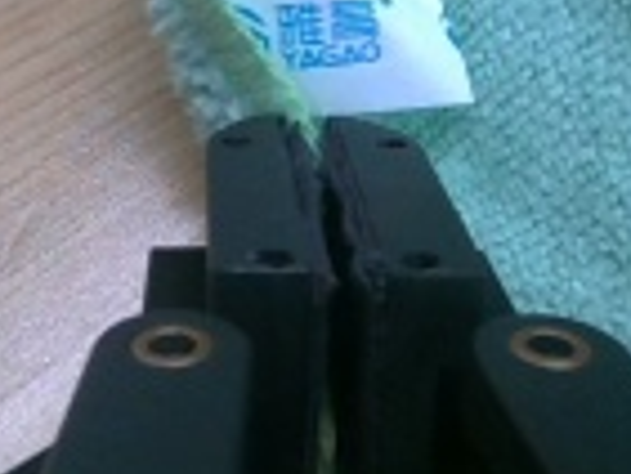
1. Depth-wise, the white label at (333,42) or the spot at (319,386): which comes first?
The spot at (319,386)
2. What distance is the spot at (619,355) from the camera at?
~7.3 centimetres
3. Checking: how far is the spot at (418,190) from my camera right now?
~9.1 centimetres
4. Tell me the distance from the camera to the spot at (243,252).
~8.1 centimetres
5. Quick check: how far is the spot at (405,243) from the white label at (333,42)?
~3.7 centimetres
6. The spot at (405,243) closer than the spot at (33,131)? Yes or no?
Yes
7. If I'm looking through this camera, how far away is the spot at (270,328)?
~7.9 centimetres
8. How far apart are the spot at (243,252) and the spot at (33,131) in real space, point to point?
~5.0 centimetres
